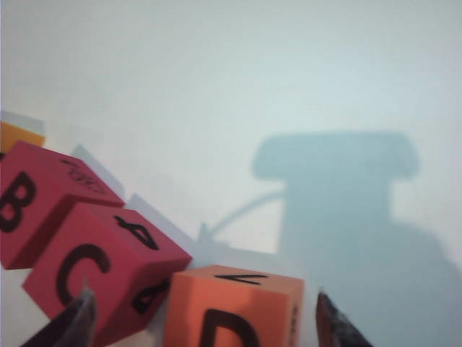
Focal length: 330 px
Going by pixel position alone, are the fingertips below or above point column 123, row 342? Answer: Above.
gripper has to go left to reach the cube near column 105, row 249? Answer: Yes.
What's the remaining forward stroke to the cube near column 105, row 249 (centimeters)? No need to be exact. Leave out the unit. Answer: 5
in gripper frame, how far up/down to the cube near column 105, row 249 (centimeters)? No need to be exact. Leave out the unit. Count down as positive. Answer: 3
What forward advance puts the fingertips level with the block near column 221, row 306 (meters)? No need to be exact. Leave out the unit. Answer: 0.02
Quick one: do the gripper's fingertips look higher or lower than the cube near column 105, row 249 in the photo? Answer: Lower.
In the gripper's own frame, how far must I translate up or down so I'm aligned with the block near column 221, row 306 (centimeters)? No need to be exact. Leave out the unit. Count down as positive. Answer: 3
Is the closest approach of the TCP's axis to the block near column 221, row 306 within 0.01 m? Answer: No.
